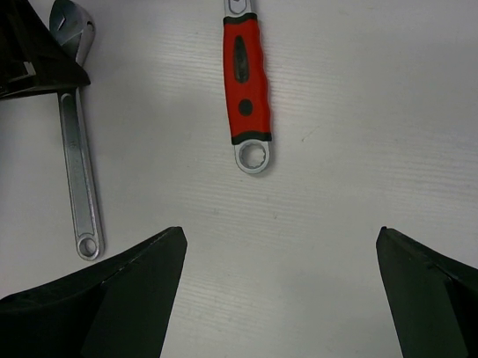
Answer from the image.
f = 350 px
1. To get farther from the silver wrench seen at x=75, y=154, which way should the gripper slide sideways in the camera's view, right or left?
right
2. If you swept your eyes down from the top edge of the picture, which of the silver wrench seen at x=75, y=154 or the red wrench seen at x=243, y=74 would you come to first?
the red wrench
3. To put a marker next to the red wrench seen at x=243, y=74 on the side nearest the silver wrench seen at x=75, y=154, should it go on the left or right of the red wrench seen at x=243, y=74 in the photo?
left
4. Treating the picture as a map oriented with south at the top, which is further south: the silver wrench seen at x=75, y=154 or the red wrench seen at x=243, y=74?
the red wrench
